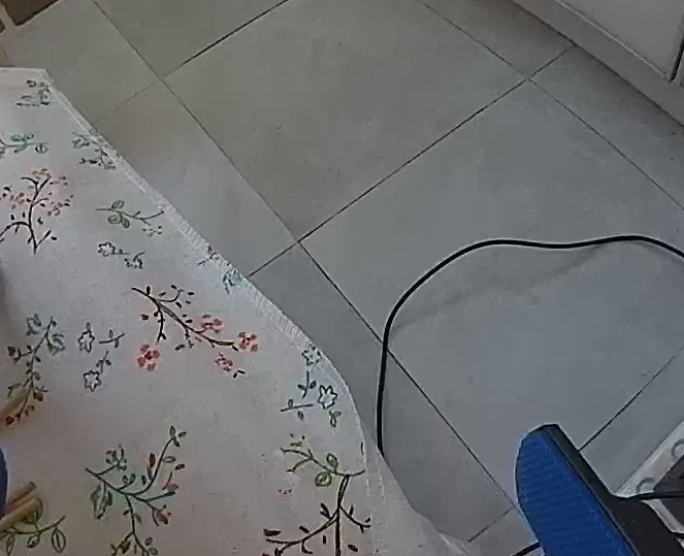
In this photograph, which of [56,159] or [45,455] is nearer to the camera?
[45,455]

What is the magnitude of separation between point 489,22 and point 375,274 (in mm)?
331

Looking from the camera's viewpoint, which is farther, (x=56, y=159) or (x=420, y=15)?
(x=420, y=15)

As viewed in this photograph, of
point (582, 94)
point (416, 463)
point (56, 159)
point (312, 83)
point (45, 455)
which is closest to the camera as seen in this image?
point (45, 455)

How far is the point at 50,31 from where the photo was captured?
0.786 meters

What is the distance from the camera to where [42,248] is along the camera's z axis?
0.928 feet

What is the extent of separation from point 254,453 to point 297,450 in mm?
16

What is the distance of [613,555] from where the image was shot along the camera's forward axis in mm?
80

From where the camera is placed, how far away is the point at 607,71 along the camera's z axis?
59.9 centimetres

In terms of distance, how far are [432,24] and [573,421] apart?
1.457 feet

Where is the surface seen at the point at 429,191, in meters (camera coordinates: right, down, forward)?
(0.080, -0.077, 0.567)

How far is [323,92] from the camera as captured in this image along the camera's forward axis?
64.0cm

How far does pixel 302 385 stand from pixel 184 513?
0.069m

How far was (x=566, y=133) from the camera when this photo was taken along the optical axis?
0.573 meters

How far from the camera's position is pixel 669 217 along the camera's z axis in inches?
20.42

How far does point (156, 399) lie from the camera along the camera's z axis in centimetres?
23.7

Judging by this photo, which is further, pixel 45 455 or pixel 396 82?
pixel 396 82

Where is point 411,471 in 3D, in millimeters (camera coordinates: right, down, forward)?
(54, 146, 465)

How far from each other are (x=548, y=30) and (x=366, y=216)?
307mm

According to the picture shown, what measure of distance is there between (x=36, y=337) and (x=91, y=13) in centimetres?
68.6

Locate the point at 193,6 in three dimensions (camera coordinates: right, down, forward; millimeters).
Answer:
(-183, -347, 744)

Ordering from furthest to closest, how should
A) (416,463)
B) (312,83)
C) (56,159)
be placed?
(312,83), (416,463), (56,159)

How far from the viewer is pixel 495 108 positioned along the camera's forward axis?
0.598 meters
